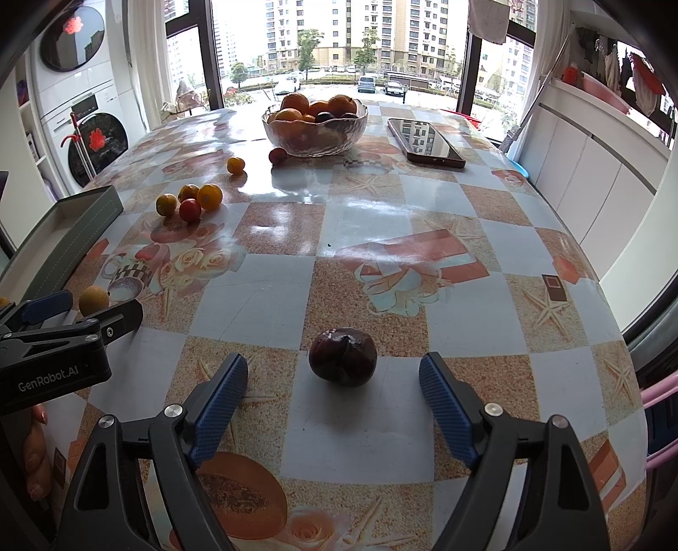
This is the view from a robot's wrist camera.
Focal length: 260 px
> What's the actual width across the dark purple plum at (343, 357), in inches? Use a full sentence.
The width of the dark purple plum at (343, 357) is 1.1 in.
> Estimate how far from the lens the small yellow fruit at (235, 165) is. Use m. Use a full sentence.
Relative to the camera, the small yellow fruit at (235, 165) sits at a depth of 0.236 m.
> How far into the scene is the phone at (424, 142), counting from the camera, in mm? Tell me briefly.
The phone at (424, 142) is at a depth of 283 mm.
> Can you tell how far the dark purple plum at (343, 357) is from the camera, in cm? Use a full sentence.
From where the picture was taken, the dark purple plum at (343, 357) is about 10.1 cm away.
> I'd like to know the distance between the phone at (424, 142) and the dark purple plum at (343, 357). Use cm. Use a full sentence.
The dark purple plum at (343, 357) lies at a distance from the phone at (424, 142) of about 30.6 cm.
